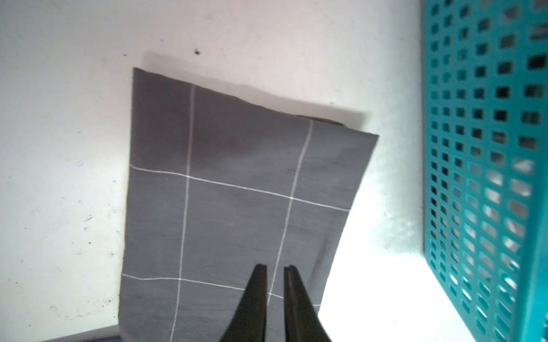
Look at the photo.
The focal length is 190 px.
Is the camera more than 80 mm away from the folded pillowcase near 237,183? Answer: yep
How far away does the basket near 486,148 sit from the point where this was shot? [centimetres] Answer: 10.9 cm
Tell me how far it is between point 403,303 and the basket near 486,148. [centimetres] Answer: 19.2 cm
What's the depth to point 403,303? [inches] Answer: 8.6 in
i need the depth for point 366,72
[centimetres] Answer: 15.1 cm
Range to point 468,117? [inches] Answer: 4.6 in
